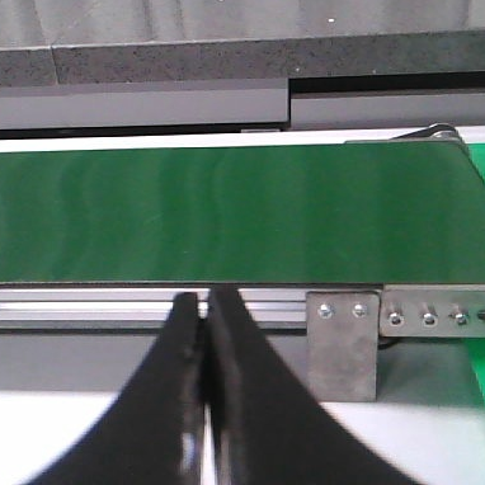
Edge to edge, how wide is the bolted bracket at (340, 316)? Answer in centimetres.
3.3 cm
